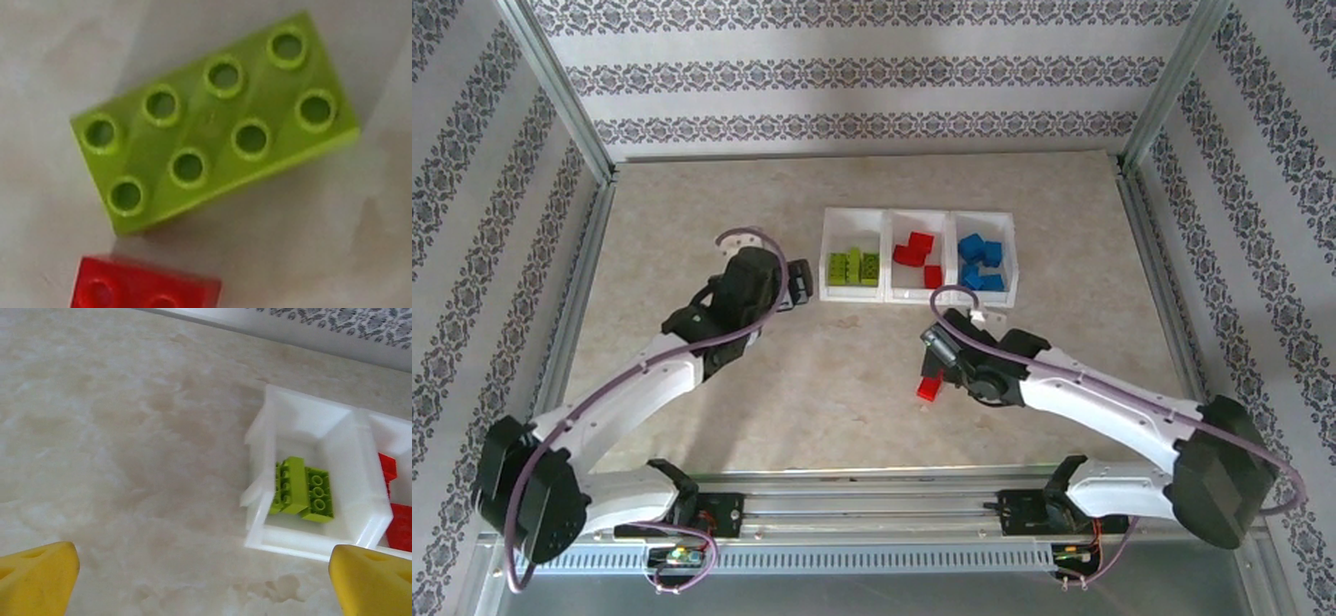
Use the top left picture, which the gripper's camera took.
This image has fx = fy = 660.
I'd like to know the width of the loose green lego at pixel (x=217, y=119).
3.2cm
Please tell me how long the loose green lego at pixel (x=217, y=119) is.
6.2cm
